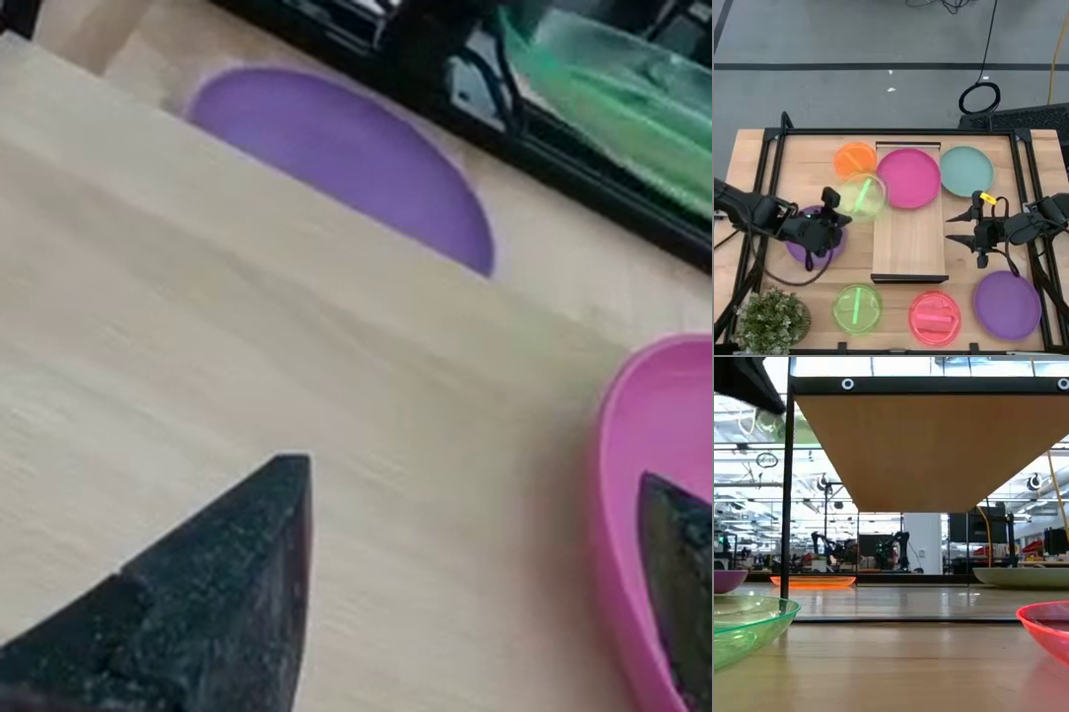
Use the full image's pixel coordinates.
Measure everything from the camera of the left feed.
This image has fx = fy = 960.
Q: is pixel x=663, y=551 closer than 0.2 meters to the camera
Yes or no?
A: Yes.
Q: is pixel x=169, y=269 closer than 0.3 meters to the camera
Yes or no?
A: Yes.
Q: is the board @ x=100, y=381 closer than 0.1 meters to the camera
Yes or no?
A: No.
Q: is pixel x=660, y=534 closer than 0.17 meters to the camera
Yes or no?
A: Yes.
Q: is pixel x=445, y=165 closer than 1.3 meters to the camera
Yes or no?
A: Yes.
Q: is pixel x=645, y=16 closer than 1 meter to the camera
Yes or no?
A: No.
